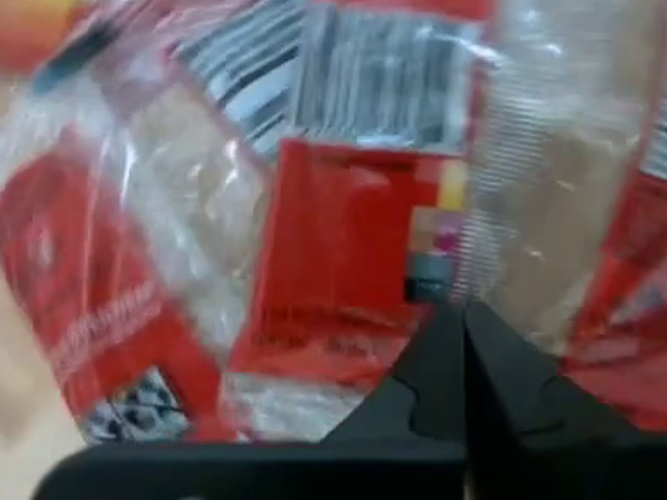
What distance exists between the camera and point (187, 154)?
128 mm

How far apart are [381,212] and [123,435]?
0.225ft

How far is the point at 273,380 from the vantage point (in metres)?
0.11

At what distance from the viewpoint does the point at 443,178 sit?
115 mm

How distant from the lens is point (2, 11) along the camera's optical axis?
0.16m

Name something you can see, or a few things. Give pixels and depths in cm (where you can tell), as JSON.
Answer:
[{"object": "overlapping packets", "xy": [357, 181], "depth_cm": 11.6}, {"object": "clear-and-red packet", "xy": [409, 250]}]

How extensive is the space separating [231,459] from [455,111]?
9.7 centimetres

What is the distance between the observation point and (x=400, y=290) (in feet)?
0.37

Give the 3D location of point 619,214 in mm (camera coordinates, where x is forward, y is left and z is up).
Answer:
(112, -61, 7)

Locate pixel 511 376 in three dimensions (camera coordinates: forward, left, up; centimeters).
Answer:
(7.2, -2.4, -1.7)

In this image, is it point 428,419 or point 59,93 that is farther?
point 59,93

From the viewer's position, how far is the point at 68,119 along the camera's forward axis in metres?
0.14

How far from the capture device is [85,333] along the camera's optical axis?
0.406 feet

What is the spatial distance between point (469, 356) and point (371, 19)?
0.08 metres

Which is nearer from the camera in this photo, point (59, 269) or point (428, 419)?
point (428, 419)

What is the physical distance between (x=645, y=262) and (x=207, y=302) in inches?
3.60

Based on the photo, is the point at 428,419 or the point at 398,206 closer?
the point at 428,419

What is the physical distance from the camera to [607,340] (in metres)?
0.11
